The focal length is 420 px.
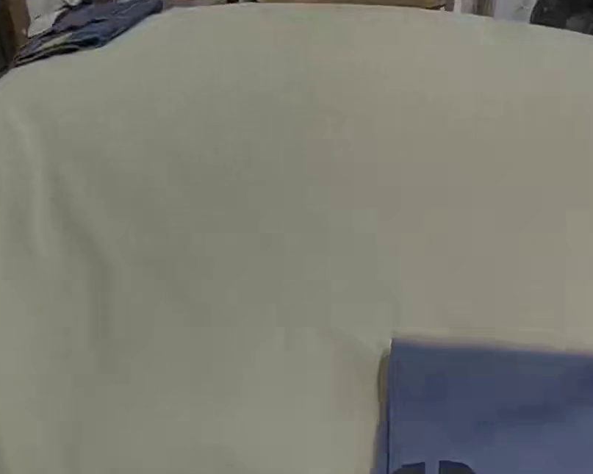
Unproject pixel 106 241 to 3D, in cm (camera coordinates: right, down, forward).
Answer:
(-13.4, 0.0, 28.0)

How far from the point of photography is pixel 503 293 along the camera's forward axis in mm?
208

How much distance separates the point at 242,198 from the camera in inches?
11.56

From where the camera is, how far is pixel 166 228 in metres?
0.281

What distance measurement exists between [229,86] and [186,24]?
1.215ft

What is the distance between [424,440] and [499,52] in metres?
0.560

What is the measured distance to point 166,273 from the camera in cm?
25.0

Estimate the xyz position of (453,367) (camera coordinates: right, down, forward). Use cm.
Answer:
(6.9, 6.0, 17.4)

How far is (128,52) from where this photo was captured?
24.21 inches

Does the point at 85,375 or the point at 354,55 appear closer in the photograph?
the point at 85,375

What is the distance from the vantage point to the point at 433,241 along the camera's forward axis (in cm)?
24.4

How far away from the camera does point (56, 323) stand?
0.232 metres

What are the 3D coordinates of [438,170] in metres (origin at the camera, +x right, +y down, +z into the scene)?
(0.104, -0.052, 0.299)

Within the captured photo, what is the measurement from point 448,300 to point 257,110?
0.884ft

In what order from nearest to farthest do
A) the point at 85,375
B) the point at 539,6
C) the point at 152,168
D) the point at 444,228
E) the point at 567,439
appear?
the point at 567,439 → the point at 85,375 → the point at 444,228 → the point at 152,168 → the point at 539,6

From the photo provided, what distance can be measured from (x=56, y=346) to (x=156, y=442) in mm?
93

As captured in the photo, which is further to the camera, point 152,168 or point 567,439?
point 152,168

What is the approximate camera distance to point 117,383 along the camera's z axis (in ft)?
0.651

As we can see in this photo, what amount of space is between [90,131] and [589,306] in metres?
0.469

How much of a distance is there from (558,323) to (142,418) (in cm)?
21.8

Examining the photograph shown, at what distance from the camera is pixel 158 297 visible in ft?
0.777

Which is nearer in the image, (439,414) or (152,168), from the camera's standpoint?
(439,414)

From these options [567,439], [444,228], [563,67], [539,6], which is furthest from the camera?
[539,6]
